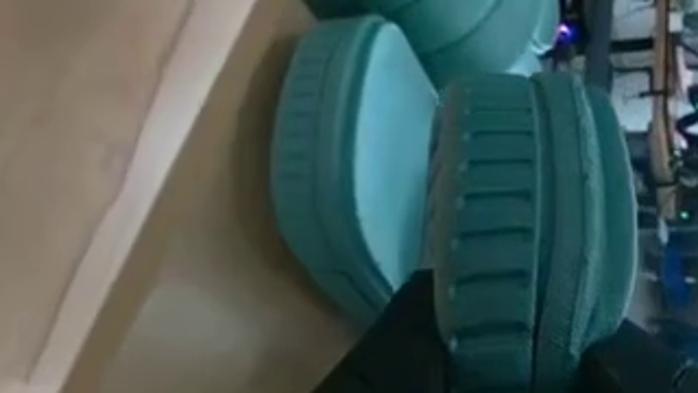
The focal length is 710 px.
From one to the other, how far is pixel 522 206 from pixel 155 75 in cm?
33.2

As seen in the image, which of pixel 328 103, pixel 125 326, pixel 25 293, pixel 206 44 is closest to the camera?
pixel 125 326

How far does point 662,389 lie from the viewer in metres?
0.07

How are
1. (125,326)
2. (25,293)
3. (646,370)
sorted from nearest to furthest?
(646,370), (125,326), (25,293)

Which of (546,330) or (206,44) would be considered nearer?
(546,330)

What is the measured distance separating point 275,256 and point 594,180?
149 millimetres

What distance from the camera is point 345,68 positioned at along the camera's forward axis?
0.654 ft

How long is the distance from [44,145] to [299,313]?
0.16 m

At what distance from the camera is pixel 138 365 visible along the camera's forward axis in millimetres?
176

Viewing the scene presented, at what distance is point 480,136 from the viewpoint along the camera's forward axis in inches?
3.63

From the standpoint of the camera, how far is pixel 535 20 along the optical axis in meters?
0.26

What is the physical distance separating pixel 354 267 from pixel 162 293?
0.05 metres

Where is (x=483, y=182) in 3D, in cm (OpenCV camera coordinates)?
(1.7, -0.2, 8.9)

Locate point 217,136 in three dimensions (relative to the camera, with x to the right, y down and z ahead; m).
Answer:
(-0.036, -0.017, 0.203)

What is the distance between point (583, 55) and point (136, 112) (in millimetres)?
3414

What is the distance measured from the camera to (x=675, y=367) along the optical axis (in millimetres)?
70

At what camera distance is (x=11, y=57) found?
0.32 metres

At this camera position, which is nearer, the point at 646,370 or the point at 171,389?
the point at 646,370

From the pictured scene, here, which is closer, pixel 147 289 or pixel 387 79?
pixel 147 289

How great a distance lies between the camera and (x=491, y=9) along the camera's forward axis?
0.24 meters

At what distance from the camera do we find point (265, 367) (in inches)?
8.59

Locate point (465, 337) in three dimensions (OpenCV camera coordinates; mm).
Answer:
(14, 16, 83)

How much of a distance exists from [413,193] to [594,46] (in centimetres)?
348.4
